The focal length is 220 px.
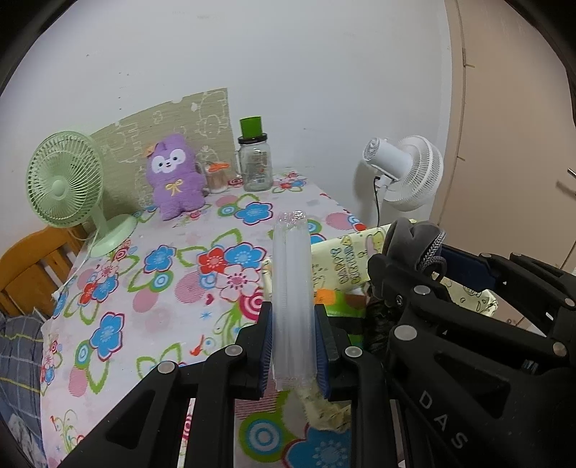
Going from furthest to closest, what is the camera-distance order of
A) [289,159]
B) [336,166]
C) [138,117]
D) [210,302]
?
[336,166]
[289,159]
[138,117]
[210,302]

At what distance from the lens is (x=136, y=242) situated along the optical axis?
0.429 meters

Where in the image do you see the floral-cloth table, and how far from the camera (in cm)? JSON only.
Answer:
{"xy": [151, 288], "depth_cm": 32.0}

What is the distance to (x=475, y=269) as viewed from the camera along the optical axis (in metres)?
0.088

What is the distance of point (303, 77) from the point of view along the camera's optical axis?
1.705 ft

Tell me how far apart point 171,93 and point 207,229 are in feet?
1.317

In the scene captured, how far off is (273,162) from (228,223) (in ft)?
1.060

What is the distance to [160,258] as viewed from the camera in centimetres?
37.7

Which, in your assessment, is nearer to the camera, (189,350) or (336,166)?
(189,350)

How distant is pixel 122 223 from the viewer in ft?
1.524

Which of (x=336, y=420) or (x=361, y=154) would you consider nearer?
(x=336, y=420)

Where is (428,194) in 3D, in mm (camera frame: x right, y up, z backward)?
(438, 181, -591)

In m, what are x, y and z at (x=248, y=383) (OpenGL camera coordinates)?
(-0.014, -0.045, -0.065)

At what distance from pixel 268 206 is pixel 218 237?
0.451ft

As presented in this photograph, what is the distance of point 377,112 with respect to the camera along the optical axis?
67.8cm

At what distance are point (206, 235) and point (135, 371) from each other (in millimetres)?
289

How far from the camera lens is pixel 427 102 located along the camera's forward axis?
70.3cm

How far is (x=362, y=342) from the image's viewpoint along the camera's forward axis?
0.608ft
